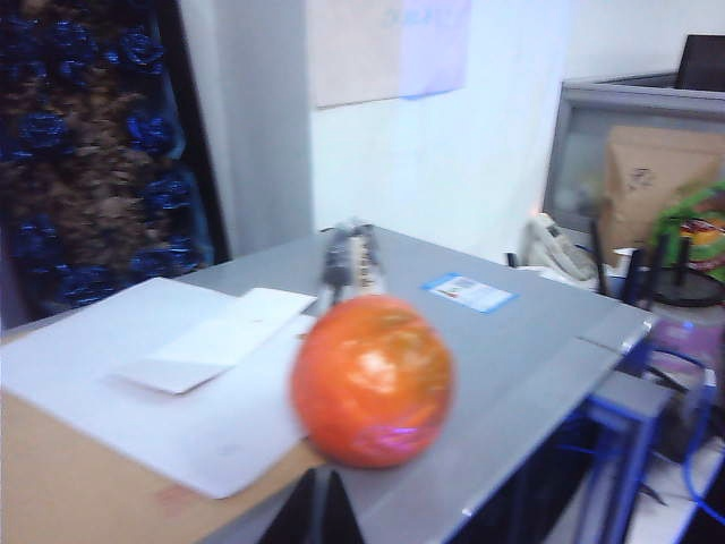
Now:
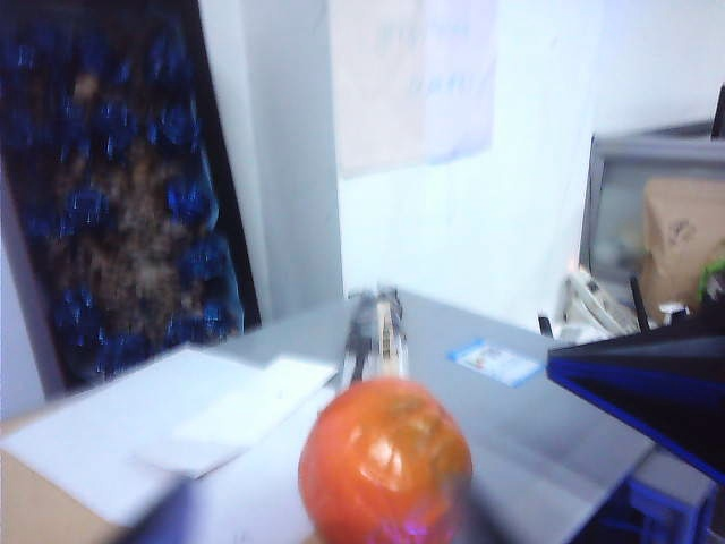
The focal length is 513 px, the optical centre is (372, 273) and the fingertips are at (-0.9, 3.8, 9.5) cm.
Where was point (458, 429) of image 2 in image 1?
[445, 341]
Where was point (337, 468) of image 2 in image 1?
[328, 376]
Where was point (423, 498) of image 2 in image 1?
[412, 400]
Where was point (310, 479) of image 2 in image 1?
[301, 387]
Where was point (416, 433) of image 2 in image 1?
[406, 343]
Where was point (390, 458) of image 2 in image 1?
[381, 364]
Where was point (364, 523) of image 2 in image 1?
[355, 423]
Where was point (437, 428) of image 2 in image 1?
[427, 339]
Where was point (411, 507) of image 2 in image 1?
[402, 408]
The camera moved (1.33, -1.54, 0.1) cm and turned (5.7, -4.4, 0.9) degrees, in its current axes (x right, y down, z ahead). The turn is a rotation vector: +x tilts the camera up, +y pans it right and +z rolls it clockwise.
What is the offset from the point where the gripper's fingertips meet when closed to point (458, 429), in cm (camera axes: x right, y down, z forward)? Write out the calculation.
Same point in image 1: (445, 341)
Lens distortion: small
With the camera's turn undone = (445, 341) rotated by (-5.7, 4.4, -0.9) degrees = (489, 394)
Shift in y = 394 - 429 = -35 px
Pixels from centre = 394 - 273 = 121 px
Depth = (focal length × move down - pixels from centre × move ahead) / shift = (513 × (-1.54) - 121 × 0.1) / (-35) = (-790.02 - 12.1) / (-35) = -802.12 / (-35) = 22.9 cm
Right of the camera = (x - centre x) × depth / focal length = (458 - 372) × 22.9 / 513 = 3.8 cm
Down from the camera = (y - centre y) × depth / focal length = (429 - 273) × 22.9 / 513 = 7.0 cm
Offset = (right, down, depth) - fingertips = (3.8, 7.0, 22.9) - (-0.9, 3.8, 9.5) = (4.7, 3.2, 13.4) cm
Would the fingertips close on that exact spot? no
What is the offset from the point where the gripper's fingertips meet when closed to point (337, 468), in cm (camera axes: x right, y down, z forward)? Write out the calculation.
Same point in image 1: (328, 376)
Lens distortion: small
With the camera's turn undone = (328, 376) rotated by (-5.7, 4.4, -0.9) degrees = (369, 430)
Shift in y = 430 - 468 = -38 px
Pixels from centre = 430 - 273 = 157 px
Depth = (focal length × move down - pixels from centre × move ahead) / shift = (513 × (-1.54) - 157 × 0.1) / (-38) = (-790.02 - 15.7) / (-38) = -805.72 / (-38) = 21.2 cm
Right of the camera = (x - centre x) × depth / focal length = (337 - 372) × 21.2 / 513 = -1.4 cm
Down from the camera = (y - centre y) × depth / focal length = (468 - 273) × 21.2 / 513 = 8.1 cm
Offset = (right, down, depth) - fingertips = (-1.4, 8.1, 21.2) - (-0.9, 3.8, 9.5) = (-0.5, 4.3, 11.7) cm
Would the fingertips close on that exact spot? no
